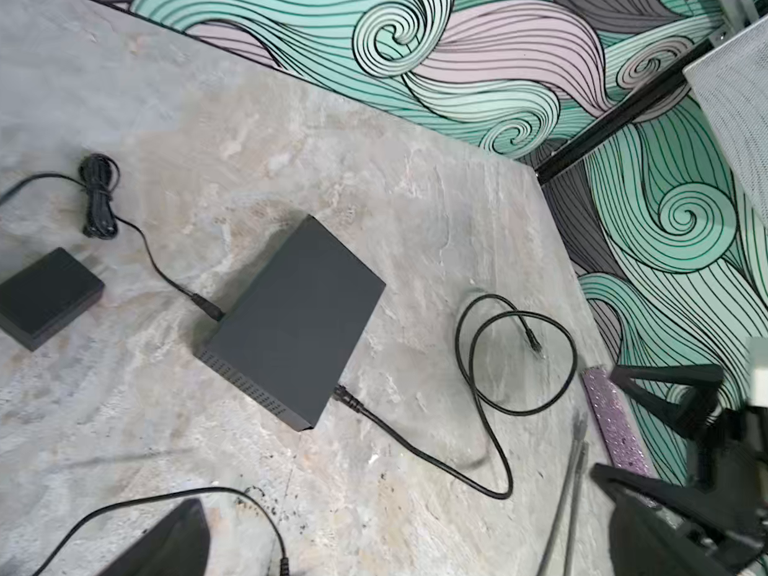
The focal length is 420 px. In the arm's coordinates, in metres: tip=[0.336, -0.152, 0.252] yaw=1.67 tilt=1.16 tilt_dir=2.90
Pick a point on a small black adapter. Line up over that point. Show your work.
Small black adapter: pixel (52, 291)
Going straight down, the gripper lands at: (163, 552)
Gap right in the picture ~ -0.103 m
Gap up in the picture ~ 0.126 m
Picture right, in the arm's axes = (cos(yaw), sin(yaw)) = (cos(1.67), sin(1.67)) = (-0.099, 0.995)
Picture up, in the arm's axes = (-sin(yaw), cos(yaw)) = (-0.995, -0.099)
Move = gap right * picture right + gap up * picture up = -0.103 * (-0.099, 0.995) + 0.126 * (-0.995, -0.099) = (-0.115, -0.115) m
Goal = tip + move = (0.336, -0.152) + (-0.115, -0.115) = (0.221, -0.267) m
Length of the move = sqrt((-0.115)**2 + (-0.115)**2) = 0.163 m
Already lined up (within 0.02 m)? 0.163 >= 0.02, so no
